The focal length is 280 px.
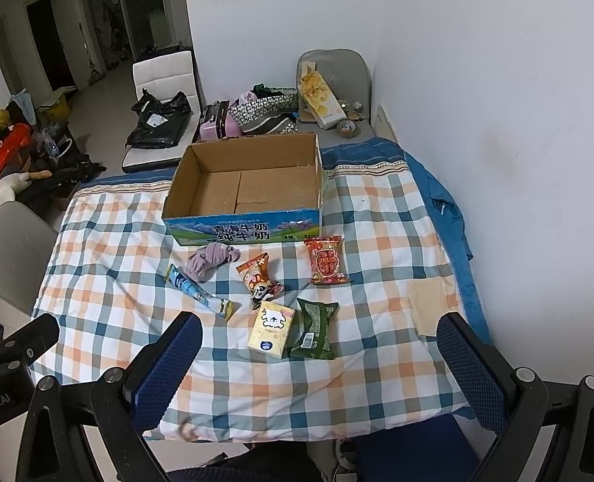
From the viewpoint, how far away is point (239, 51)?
1070mm

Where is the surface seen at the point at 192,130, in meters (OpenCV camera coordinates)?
(-0.601, -0.611, 1.433)

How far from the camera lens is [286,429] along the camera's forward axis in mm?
409

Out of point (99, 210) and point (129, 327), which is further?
point (99, 210)

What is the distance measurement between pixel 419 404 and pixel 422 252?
33.6 centimetres

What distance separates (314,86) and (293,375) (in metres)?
1.295

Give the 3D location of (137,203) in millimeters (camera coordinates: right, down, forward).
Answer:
(-452, -100, 704)

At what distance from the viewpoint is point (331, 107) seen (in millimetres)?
1318

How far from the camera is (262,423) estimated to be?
1.360 feet

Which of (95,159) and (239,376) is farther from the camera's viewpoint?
(95,159)

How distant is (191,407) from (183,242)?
0.367 m

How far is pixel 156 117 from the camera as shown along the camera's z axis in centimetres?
134.5

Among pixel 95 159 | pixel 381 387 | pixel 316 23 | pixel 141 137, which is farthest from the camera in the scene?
pixel 95 159

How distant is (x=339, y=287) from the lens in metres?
0.563

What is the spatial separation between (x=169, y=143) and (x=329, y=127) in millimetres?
860

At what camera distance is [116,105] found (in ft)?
8.136

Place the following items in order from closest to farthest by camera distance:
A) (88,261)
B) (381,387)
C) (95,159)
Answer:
(381,387), (88,261), (95,159)

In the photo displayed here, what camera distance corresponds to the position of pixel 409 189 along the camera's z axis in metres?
0.700

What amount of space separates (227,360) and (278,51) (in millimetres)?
1259

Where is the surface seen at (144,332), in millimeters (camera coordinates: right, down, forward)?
(-323, 194, 513)

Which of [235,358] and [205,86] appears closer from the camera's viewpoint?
[235,358]

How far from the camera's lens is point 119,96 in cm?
256.5

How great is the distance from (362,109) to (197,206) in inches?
44.18
